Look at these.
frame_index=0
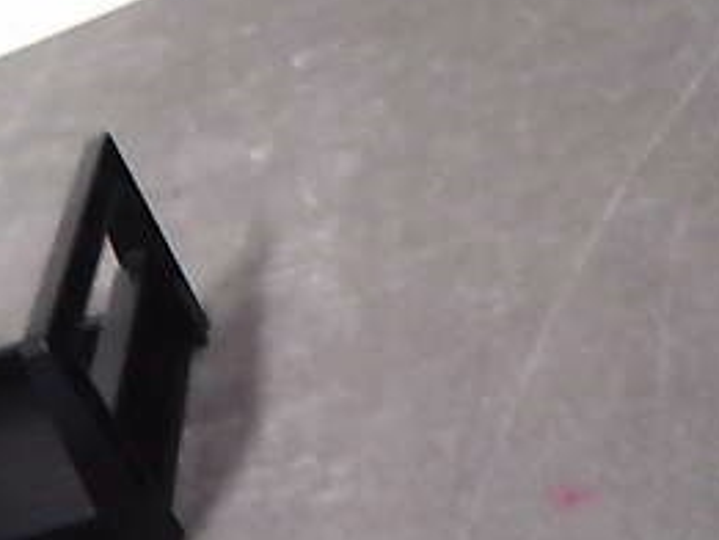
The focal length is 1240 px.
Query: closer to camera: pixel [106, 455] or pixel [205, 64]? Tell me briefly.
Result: Should be pixel [106, 455].
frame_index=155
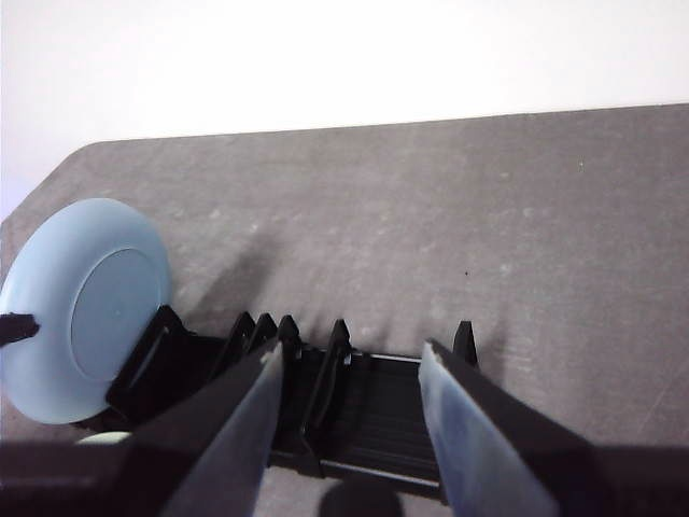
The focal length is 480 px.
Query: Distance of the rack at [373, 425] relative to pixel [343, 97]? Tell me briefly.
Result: Roughly 51.0 cm.
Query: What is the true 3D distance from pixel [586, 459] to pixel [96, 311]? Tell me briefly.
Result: 40.7 cm or so.
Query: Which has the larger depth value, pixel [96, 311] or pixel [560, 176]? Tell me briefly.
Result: Farther: pixel [560, 176]
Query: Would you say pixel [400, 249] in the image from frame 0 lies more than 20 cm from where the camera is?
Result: Yep.
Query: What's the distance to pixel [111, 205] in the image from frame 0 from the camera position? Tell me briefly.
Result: It's 37.8 cm away.
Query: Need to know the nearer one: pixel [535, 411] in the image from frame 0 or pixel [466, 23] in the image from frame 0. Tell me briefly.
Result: Pixel [535, 411] in the image from frame 0 is nearer the lens.
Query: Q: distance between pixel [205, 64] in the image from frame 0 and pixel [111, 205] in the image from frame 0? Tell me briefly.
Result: Estimated: 28.1 cm.
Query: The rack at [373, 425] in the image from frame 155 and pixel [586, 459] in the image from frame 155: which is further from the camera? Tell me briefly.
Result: The rack at [373, 425] in the image from frame 155 is deeper.
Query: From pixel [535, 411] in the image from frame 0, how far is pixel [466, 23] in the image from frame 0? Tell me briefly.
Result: Roughly 27.1 cm in a straight line.
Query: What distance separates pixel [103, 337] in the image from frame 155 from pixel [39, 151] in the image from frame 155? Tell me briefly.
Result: Around 78.1 cm, point to point.
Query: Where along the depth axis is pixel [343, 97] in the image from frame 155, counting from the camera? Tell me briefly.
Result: It's roughly 74.7 cm from the lens.
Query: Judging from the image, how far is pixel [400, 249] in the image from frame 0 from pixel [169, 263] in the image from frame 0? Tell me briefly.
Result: Straight line: 7.9 cm.
